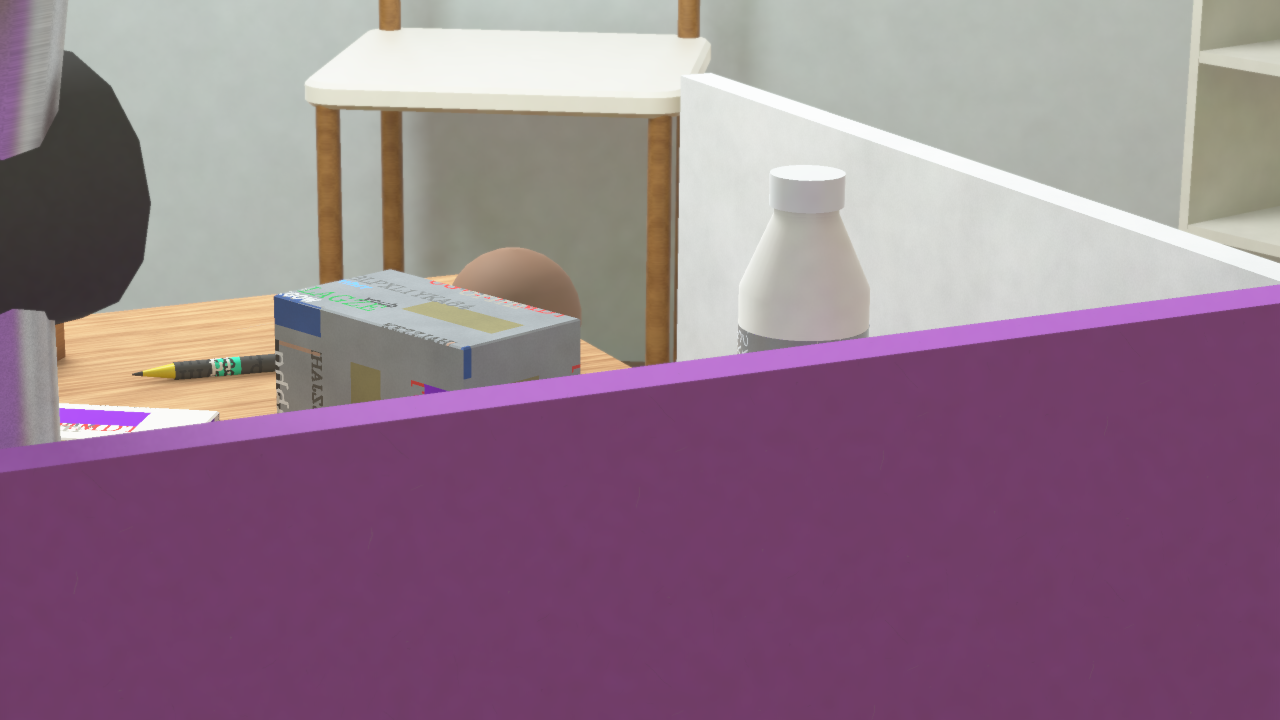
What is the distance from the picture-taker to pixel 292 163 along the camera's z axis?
3629 mm

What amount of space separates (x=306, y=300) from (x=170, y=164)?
8.255 ft

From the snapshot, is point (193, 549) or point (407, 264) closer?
point (193, 549)

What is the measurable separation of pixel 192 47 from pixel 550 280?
239.5 cm

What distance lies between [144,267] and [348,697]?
298.4cm

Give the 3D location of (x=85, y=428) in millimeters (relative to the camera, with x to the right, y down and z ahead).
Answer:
(-228, 28, 1117)

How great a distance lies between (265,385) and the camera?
1.32 m

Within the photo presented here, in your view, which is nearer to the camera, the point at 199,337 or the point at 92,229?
the point at 92,229

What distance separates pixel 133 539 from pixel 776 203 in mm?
402

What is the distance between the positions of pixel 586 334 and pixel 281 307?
245.8 cm

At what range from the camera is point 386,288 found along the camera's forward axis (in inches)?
47.67

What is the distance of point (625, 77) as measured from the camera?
3.12m

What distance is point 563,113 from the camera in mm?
3047

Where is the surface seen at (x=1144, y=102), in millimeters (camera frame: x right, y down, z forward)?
(649, -331, 3494)

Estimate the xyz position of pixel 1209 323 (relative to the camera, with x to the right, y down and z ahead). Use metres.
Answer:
(0.185, -0.012, 0.882)

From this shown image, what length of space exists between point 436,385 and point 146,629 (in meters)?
0.40

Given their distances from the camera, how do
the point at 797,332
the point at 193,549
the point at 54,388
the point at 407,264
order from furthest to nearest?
the point at 407,264 → the point at 797,332 → the point at 54,388 → the point at 193,549

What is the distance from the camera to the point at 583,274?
11.912 feet

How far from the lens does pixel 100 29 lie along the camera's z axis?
11.830ft

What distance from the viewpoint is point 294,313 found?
119.1cm

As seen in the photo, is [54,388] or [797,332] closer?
[54,388]

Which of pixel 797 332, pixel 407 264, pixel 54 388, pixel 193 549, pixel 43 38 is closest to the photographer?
pixel 193 549

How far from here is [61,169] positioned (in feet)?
2.75
